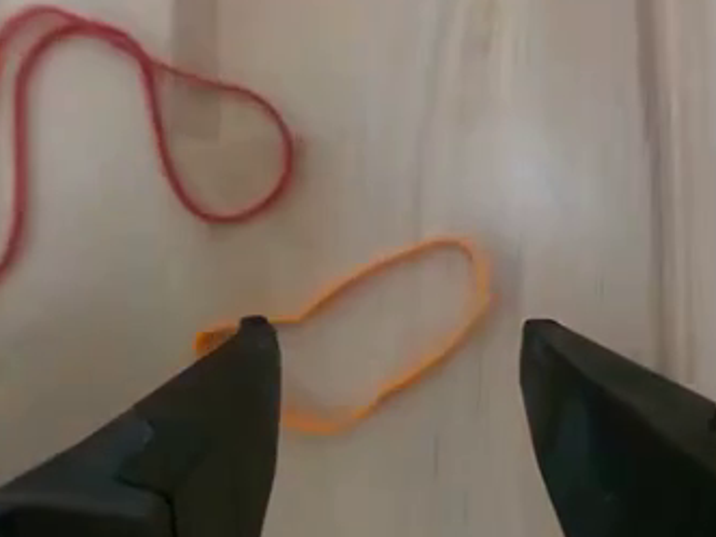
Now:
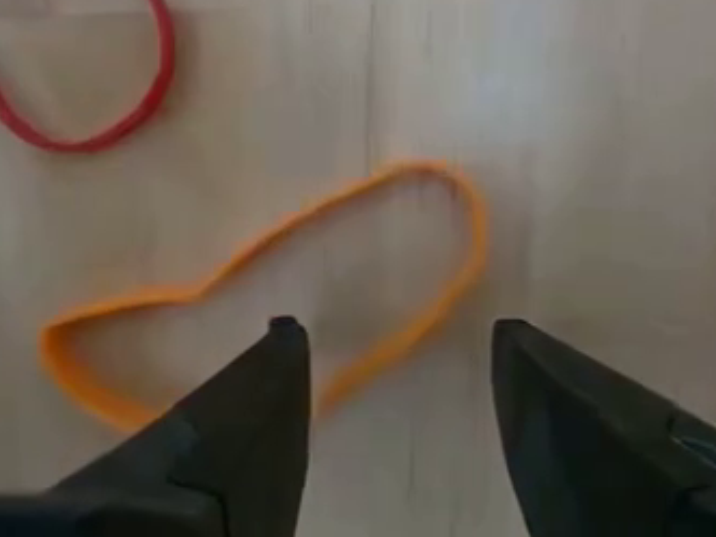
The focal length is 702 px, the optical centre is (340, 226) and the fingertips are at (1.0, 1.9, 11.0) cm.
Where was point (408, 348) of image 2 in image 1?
[433, 365]
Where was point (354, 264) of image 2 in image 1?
[399, 305]
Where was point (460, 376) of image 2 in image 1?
[471, 391]
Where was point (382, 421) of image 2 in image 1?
[413, 418]
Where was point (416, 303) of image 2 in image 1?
[441, 333]
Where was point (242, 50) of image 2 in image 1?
[335, 164]
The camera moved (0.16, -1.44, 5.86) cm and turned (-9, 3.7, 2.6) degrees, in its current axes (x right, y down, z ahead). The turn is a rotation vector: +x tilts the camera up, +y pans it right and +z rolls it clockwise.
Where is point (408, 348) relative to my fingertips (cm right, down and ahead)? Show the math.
Same point in image 1: (433, 365)
Lens distortion: small
With the camera's turn undone = (433, 365) rotated by (9, -3.7, -2.6) degrees = (389, 249)
Parallax in y = 249 - 348 = -99 px
Pixels from centre = 249 - 226 = 23 px
Depth = (focal length * move down - pixels from centre * move ahead) / parallax = (702 * (-1.44) - 23 * 5.86) / (-99) = (-1010.88 - 134.78) / (-99) = -1145.66 / (-99) = 11.6 cm
Right of the camera = (x - centre x) * depth / focal length = (408 - 340) * 11.6 / 702 = 1.1 cm
Down from the camera = (y - centre y) * depth / focal length = (348 - 226) * 11.6 / 702 = 2.0 cm
Offset = (right, down, depth) - fingertips = (1.1, 2.0, 11.6) - (1.0, 1.9, 11.0) = (0.1, 0.1, 0.6) cm
Between the fingers? yes
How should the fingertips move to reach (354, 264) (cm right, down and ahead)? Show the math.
Same point in image 1: (399, 305)
Lens distortion: small
With the camera's turn undone = (399, 305) rotated by (9, -3.7, -2.6) degrees = (354, 193)
Parallax in y = 193 - 264 = -71 px
Pixels from centre = 193 - 226 = -33 px
Depth = (focal length * move down - pixels from centre * move ahead) / parallax = (702 * (-1.44) - (-33) * 5.86) / (-71) = (-1010.88 - (-193.38)) / (-71) = -817.5 / (-71) = 11.5 cm
Right of the camera = (x - centre x) * depth / focal length = (354 - 340) * 11.5 / 702 = 0.2 cm
Down from the camera = (y - centre y) * depth / focal length = (264 - 226) * 11.5 / 702 = 0.6 cm
Offset = (right, down, depth) - fingertips = (0.2, 0.6, 11.5) - (1.0, 1.9, 11.0) = (-0.8, -1.3, 0.5) cm
Between the fingers? maybe
